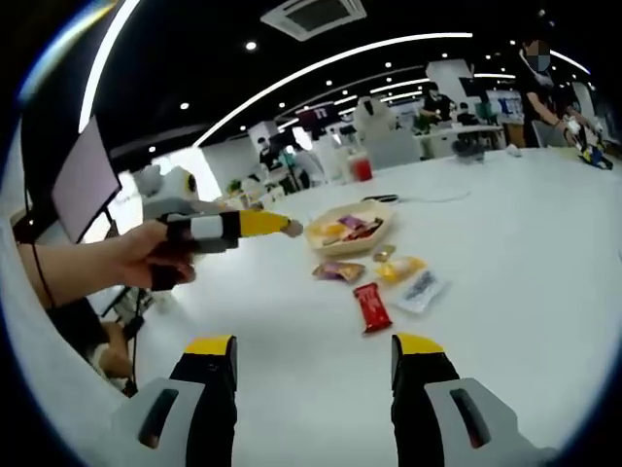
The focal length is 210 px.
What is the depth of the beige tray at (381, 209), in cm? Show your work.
Actual span ≈ 19.4 cm
Edge pixels: (306, 239), (392, 219)
Apparent span = √((392 − 306)² + (239 − 219)²) = 88 px
Distance = focal length × actual span ÷ apparent span = 210 × 19.4 ÷ 88 = 46.3 cm
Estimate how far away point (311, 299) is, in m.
0.309
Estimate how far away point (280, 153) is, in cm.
387.9
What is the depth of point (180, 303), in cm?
46.4
